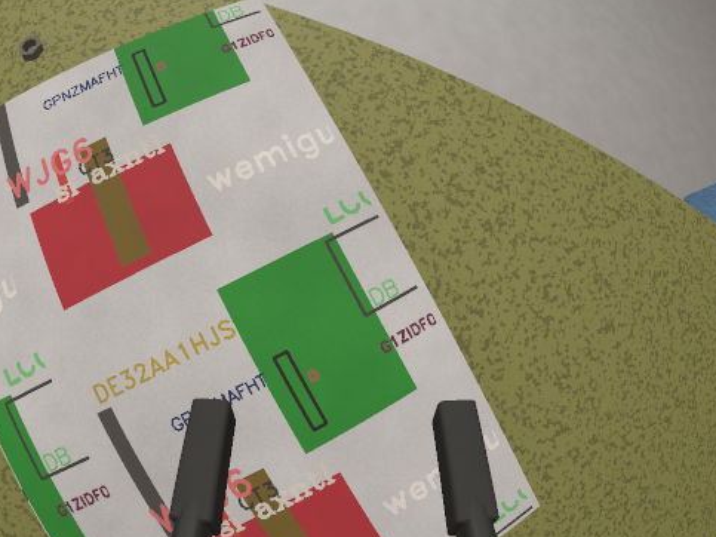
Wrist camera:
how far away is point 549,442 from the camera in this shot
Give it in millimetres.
approx. 169 millimetres

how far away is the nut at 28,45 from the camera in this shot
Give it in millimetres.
approx. 146 millimetres

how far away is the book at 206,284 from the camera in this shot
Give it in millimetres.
approx. 122 millimetres

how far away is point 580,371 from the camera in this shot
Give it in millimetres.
approx. 177 millimetres

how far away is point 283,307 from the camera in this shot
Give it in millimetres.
approx. 125 millimetres

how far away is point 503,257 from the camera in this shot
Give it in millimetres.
approx. 178 millimetres

